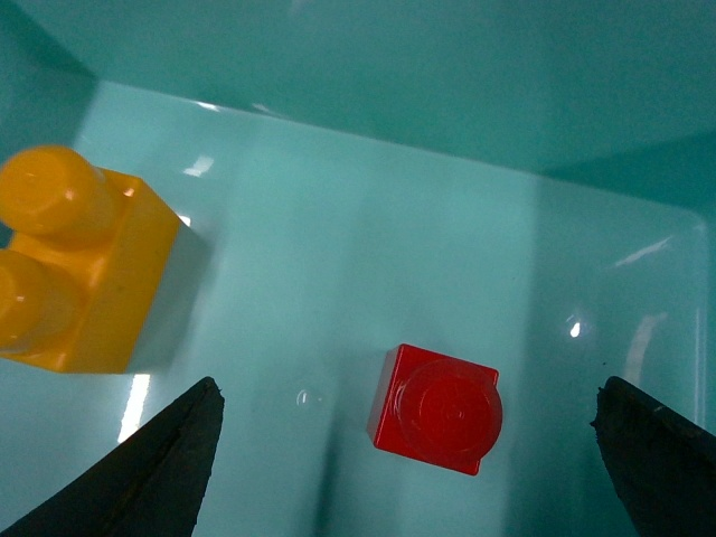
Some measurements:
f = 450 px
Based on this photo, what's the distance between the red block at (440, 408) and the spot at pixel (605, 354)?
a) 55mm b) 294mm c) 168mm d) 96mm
d
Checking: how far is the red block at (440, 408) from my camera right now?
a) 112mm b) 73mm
a
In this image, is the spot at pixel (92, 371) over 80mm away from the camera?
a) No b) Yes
b
